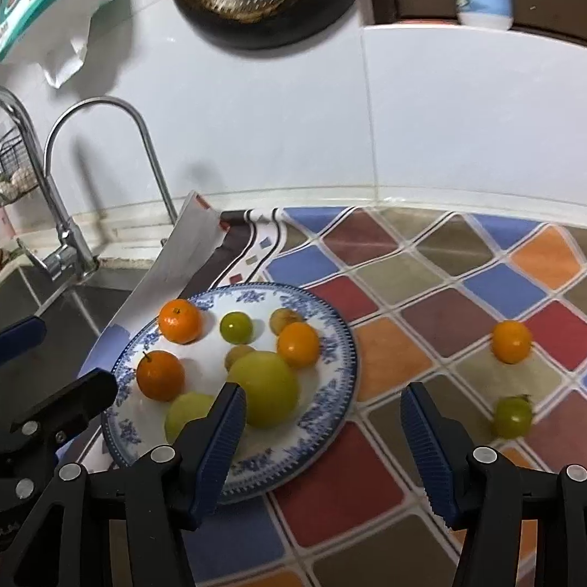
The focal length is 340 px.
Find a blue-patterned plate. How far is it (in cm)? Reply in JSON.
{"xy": [271, 456], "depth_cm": 19.3}
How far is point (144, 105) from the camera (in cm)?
36.6
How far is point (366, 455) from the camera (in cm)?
19.6
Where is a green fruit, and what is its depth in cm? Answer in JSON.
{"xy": [235, 327], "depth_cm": 27.5}
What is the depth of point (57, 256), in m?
0.425
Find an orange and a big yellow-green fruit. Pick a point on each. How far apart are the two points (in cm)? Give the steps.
Orange: at (180, 320), depth ≈ 27.8 cm
Big yellow-green fruit: at (271, 386), depth ≈ 20.1 cm
Offset in the image plane ≈ 10.0 cm
Depth offset = 27.8 − 20.1 = 7.7 cm
Straight-line distance = √(offset in the image plane² + depth offset²) = √(10.0² + 7.7²) = 12.6 cm
